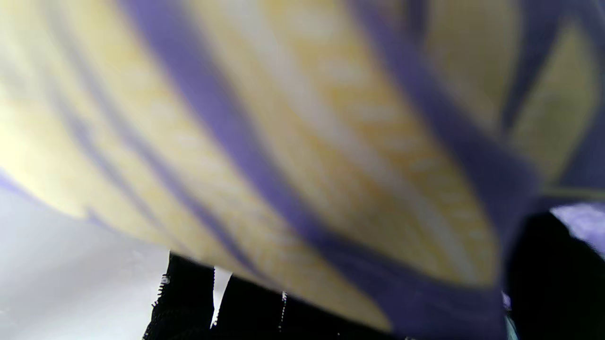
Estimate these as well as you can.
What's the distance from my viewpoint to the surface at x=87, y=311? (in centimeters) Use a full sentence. The camera is separated from the surface at x=87, y=311 by 47.9 cm.
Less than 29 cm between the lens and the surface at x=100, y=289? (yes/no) No.
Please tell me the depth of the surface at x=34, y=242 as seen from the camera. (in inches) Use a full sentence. From the viewpoint of this photo, the surface at x=34, y=242 is 17.9 in away.
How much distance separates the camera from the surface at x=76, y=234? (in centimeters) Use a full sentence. The z-distance from the camera to the surface at x=76, y=234 is 48.4 cm.
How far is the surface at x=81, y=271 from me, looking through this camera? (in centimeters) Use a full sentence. Along the camera's viewing axis, the surface at x=81, y=271 is 47.7 cm out.
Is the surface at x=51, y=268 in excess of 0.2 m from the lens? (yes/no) Yes.
